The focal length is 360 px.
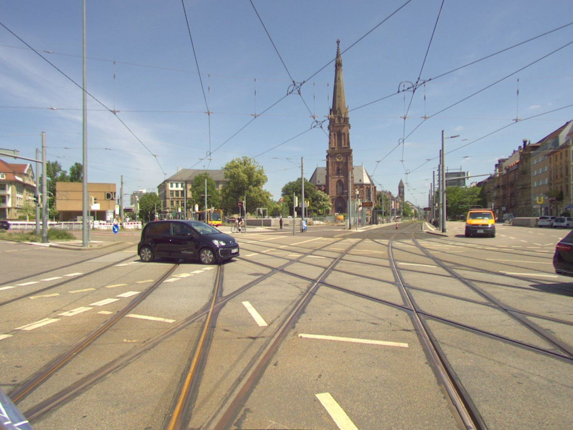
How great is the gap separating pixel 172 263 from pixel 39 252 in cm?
936

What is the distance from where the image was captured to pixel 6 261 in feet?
43.3

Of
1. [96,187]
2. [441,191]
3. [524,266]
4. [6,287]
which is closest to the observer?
[6,287]

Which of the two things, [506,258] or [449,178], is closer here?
[506,258]

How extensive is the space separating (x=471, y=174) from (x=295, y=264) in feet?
110

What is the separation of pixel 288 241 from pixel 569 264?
16.1 m

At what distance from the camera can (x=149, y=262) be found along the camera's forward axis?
471 inches

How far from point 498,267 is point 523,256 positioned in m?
3.87

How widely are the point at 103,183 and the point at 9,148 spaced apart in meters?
42.2

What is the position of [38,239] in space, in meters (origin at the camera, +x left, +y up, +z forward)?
(18.03, -1.74, 25.48)

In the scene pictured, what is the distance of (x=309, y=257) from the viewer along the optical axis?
13048 mm

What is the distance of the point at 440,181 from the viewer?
39.4 m

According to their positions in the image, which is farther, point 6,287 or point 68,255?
point 68,255

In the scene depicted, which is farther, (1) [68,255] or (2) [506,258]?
(1) [68,255]

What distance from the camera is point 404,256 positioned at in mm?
12933

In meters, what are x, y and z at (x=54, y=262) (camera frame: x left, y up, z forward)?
(8.12, -1.62, 12.26)

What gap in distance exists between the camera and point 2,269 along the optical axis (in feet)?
35.1

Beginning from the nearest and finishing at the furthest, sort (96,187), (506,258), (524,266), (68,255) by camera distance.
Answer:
1. (524,266)
2. (506,258)
3. (68,255)
4. (96,187)

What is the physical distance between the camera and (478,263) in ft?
36.1

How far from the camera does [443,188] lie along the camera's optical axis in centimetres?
3273

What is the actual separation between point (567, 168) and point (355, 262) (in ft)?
268

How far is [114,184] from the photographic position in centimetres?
6225

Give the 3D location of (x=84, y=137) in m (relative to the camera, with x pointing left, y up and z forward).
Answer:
(10.65, 4.00, 18.53)
